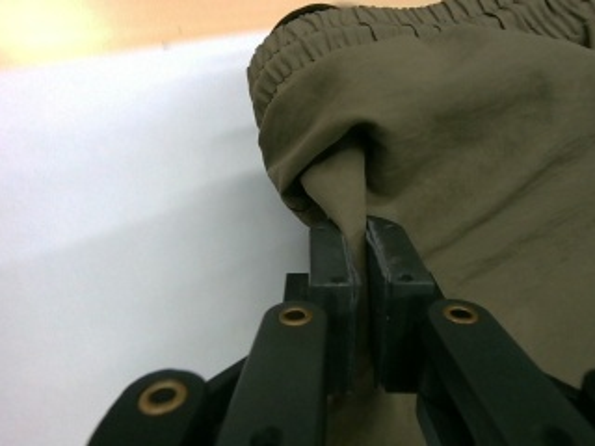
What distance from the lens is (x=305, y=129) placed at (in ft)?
0.38

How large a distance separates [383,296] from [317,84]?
61 mm

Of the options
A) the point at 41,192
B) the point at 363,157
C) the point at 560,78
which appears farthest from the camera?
the point at 41,192

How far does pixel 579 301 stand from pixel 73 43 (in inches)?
12.09

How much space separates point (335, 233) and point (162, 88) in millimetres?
176

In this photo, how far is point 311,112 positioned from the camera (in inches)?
4.44

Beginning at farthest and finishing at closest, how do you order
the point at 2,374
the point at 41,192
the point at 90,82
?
the point at 90,82
the point at 41,192
the point at 2,374

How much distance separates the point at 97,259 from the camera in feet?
0.61

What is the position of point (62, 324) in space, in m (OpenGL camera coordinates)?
(-0.098, -0.042, -0.173)

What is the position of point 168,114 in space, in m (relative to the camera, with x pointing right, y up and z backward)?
(-0.071, 0.060, -0.228)

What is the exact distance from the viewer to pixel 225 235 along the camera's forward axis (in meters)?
0.20

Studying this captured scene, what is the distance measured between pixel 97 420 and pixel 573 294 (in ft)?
0.63

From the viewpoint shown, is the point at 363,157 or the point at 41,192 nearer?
the point at 363,157

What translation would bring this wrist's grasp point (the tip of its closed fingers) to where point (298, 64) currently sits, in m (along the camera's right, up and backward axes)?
(-0.016, 0.053, -0.002)

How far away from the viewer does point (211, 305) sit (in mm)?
187

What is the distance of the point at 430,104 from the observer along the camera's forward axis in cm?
11.4

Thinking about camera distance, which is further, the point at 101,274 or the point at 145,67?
the point at 145,67

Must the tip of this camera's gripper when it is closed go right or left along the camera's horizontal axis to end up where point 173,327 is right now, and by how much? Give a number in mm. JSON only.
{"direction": "left", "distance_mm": 70}

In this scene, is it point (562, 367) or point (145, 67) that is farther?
point (145, 67)

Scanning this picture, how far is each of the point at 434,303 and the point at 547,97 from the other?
0.11m

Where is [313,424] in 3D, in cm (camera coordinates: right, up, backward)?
(0.2, -2.4, -4.8)

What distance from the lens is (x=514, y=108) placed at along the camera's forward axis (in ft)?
0.44

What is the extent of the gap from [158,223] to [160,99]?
7.8cm

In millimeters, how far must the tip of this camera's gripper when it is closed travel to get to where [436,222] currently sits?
39

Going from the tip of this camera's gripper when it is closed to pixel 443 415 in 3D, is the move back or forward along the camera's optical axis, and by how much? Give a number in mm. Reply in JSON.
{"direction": "back", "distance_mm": 46}

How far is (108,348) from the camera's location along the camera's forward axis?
0.564 ft

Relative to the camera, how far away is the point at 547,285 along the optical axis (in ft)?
0.49
